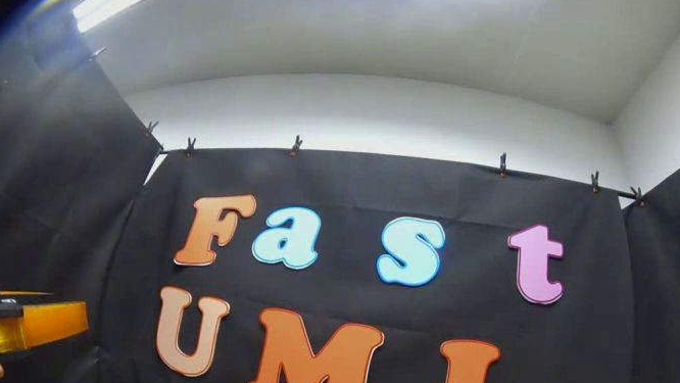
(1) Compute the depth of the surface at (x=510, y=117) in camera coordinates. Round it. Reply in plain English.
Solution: The surface at (x=510, y=117) appears at a camera distance of 85 inches.
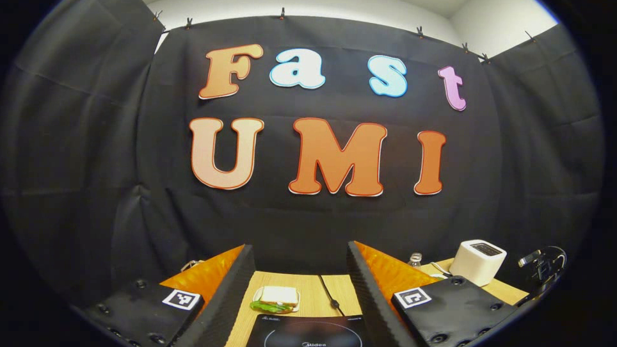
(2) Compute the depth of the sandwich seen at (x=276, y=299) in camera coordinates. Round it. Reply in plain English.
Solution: The sandwich seen at (x=276, y=299) appears at a camera distance of 19 inches.
